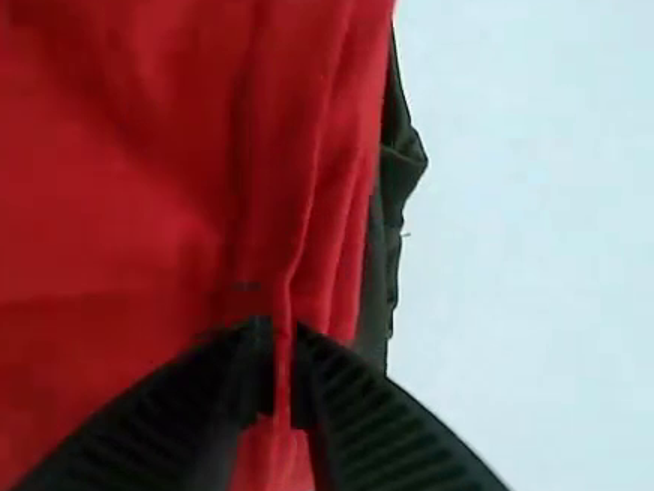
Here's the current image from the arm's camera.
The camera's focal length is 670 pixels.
1. From where the camera stands, is the spot at (42, 317) or the spot at (608, 290) closer?
The spot at (42, 317)
2. I'm wondering how far the red shirt at (57, 212) is from the spot at (315, 337). Report lengths in metres.
Approximately 0.055 m
3. Looking at this photo, what's the depth of the red shirt at (57, 212)? Report lengths in metres.
Approximately 0.129 m
4. Straight-line distance, the spot at (608, 290) to the spot at (363, 135)? Report lengths in metres.
Approximately 0.135 m
5. Measure the spot at (189, 39) to the spot at (260, 35), straight line. Report lengths in metres.
Approximately 0.014 m
6. Can you measure the spot at (108, 245) to the spot at (42, 317)? Report lengths in metres.
Approximately 0.018 m
